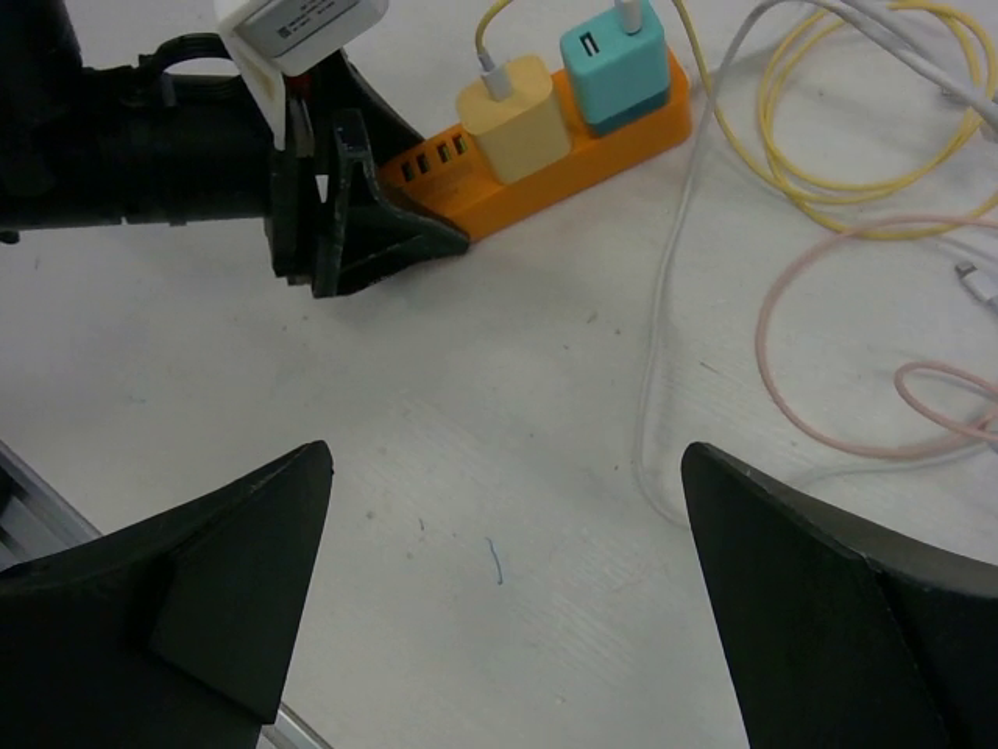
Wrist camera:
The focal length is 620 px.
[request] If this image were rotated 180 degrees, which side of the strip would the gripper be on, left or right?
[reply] right
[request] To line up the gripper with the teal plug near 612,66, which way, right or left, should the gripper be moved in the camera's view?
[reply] right
